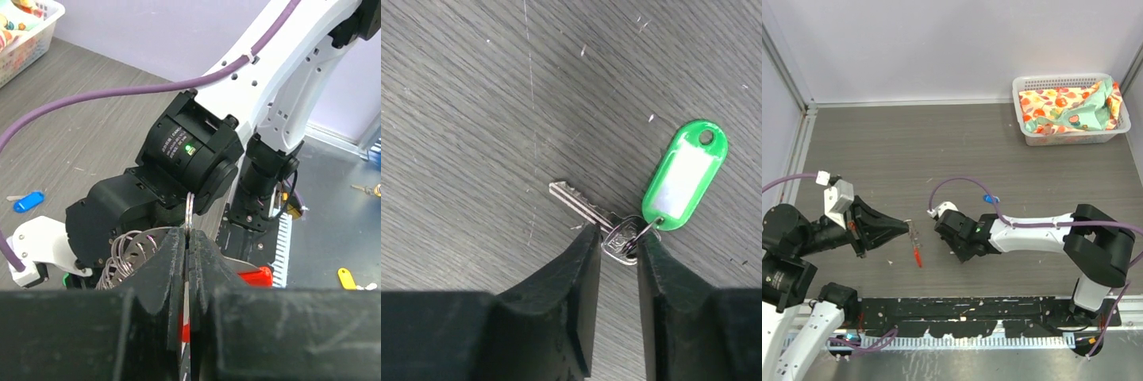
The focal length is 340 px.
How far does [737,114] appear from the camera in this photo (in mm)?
124

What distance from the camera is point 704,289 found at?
7.8 centimetres

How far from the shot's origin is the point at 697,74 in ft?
0.396

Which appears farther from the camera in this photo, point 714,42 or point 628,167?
point 628,167

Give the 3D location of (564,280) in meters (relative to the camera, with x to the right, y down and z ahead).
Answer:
(-0.001, 0.023, 0.090)

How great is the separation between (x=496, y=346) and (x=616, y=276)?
5.01 inches

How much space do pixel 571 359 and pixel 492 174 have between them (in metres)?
0.094

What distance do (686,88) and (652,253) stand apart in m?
0.062

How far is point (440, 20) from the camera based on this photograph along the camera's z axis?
4.89 inches

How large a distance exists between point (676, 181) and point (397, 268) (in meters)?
0.130

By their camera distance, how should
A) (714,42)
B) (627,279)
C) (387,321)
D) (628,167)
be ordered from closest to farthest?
(387,321) < (714,42) < (628,167) < (627,279)

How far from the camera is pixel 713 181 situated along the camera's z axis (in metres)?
0.136

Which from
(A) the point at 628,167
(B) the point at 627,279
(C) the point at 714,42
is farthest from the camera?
(B) the point at 627,279

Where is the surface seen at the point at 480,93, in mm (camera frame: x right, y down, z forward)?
(-33, -35, 132)

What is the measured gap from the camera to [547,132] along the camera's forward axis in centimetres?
13.5

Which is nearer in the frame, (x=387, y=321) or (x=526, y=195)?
(x=387, y=321)

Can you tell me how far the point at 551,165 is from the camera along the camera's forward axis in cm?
14.0

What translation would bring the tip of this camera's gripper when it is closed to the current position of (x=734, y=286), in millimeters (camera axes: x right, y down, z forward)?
(60, 28, 12)

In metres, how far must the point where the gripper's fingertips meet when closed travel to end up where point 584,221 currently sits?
0.016

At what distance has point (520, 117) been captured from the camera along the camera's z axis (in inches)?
5.28

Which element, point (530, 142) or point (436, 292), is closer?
point (436, 292)

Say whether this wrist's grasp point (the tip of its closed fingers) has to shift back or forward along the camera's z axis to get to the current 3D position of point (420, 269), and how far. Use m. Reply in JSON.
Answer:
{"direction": "forward", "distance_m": 0.018}

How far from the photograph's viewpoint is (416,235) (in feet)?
0.522

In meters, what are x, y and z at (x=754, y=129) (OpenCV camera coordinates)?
(0.072, -0.024, 0.126)

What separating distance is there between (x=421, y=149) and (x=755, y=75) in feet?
0.427

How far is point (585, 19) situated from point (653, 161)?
0.057m

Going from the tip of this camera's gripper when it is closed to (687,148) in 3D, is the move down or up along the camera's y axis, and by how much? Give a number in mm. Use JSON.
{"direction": "up", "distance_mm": 36}
